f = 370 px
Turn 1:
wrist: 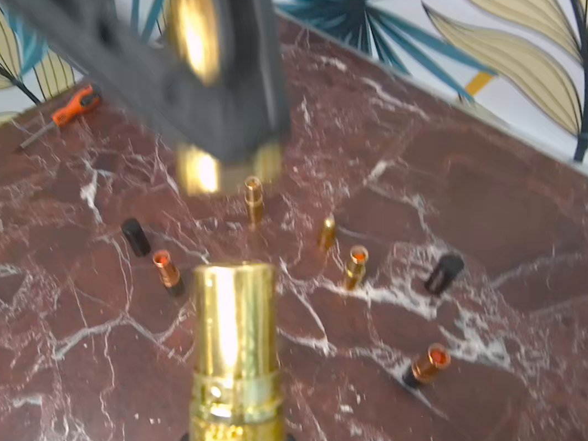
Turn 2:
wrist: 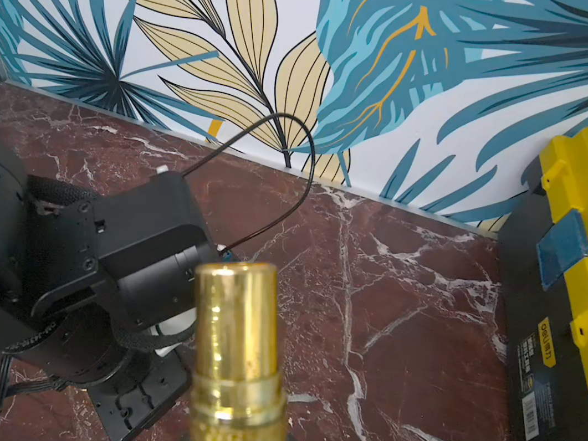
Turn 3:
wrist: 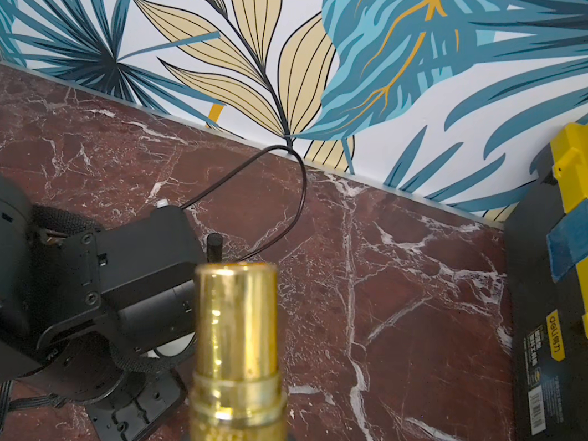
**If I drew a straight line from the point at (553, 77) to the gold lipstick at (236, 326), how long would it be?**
58.4 centimeters

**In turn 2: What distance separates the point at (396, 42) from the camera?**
54.1 centimeters

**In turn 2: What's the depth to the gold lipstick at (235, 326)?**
6.7 centimeters

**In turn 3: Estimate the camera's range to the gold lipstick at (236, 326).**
6.9 centimeters

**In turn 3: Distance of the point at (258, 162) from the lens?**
62.5 centimeters

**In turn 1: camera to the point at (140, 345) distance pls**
35.7 centimeters

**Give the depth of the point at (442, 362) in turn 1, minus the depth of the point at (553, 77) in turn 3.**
-21.5 centimeters

